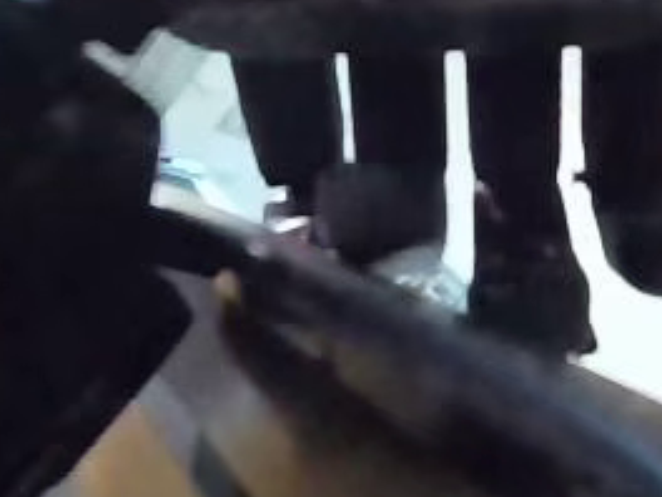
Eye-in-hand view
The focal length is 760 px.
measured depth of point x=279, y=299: 7.8 centimetres
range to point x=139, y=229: 6.5 centimetres
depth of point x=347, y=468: 6.7 centimetres
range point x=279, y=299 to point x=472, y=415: 2.6 centimetres
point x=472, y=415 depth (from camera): 6.0 centimetres
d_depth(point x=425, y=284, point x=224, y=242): 2.7 centimetres
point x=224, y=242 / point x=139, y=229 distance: 1.9 centimetres
